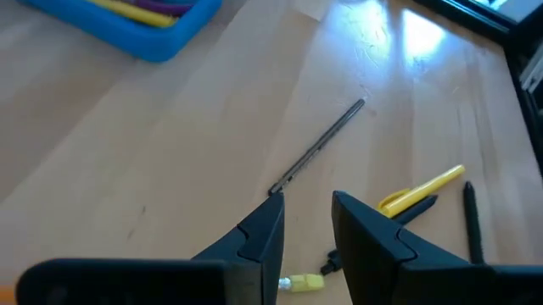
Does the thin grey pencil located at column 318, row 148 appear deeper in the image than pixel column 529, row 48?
no
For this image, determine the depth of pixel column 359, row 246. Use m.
0.072 m
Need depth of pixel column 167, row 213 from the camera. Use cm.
18.8 cm
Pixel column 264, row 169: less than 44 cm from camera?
yes
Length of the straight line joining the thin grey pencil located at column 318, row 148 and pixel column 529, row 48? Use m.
0.471 m
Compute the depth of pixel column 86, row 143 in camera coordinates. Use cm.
19.3 cm
